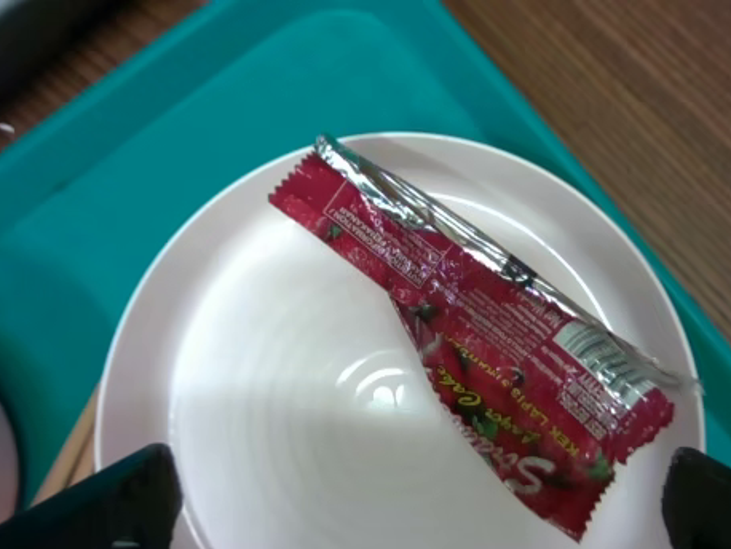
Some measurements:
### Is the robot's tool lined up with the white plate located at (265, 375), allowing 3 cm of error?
no

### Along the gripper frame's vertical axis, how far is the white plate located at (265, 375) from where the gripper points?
It's 32 mm down.

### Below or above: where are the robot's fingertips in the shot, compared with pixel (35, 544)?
In the shot, the robot's fingertips are above pixel (35, 544).

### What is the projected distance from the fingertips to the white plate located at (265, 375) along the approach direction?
I'd say 78 mm.

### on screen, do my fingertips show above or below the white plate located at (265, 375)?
In the picture, the fingertips are below the white plate located at (265, 375).

